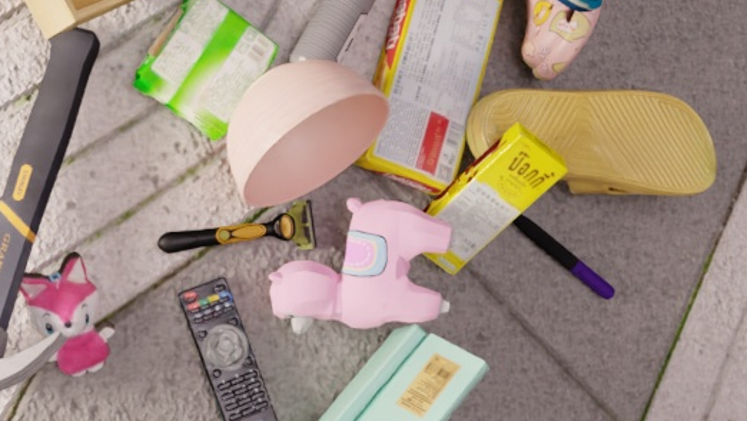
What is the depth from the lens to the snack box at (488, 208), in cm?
118.3
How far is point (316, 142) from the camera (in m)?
1.088
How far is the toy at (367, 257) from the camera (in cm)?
114.5
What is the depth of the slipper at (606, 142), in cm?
125.3
